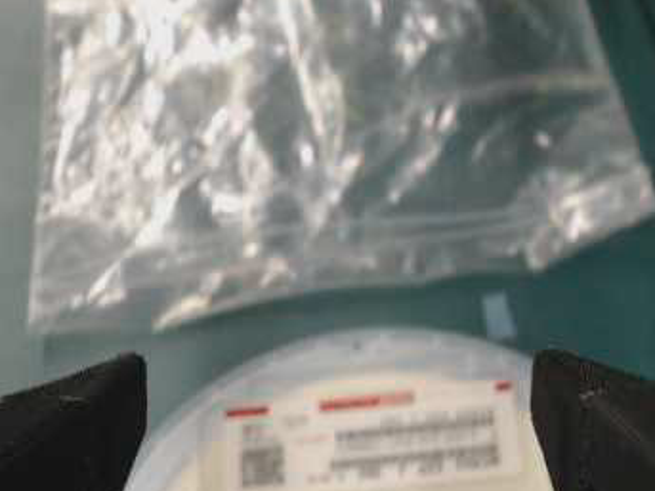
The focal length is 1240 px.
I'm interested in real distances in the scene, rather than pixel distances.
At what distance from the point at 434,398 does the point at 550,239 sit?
0.255 ft

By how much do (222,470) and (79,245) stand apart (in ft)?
0.39

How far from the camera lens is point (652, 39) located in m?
0.49

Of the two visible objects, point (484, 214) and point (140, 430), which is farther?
point (484, 214)

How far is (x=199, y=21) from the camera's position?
20.62 inches

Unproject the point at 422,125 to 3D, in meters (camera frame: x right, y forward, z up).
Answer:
(0.036, 0.472, 0.045)

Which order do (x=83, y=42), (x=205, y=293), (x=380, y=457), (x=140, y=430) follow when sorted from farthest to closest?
1. (x=83, y=42)
2. (x=205, y=293)
3. (x=380, y=457)
4. (x=140, y=430)

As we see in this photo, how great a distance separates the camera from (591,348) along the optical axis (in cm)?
41.1

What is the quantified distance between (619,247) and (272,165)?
13.3 centimetres

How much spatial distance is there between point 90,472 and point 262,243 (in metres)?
0.32

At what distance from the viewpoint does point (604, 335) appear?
1.357ft

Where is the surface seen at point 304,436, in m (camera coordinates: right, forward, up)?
(-0.007, 0.398, -0.062)

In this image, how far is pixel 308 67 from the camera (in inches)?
19.61

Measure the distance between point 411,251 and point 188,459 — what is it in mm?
111

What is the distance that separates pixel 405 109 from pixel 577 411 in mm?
354

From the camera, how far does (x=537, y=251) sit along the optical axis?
437 millimetres

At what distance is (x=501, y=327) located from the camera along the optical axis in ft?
1.38

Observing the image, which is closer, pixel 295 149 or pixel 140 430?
pixel 140 430

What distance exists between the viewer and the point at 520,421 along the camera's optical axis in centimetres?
39.2

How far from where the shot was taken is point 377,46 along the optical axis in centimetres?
50.0

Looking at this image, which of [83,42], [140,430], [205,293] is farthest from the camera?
[83,42]

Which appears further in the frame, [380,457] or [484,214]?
[484,214]

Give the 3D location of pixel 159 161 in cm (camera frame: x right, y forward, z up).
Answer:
(-6.5, 48.2, 3.2)
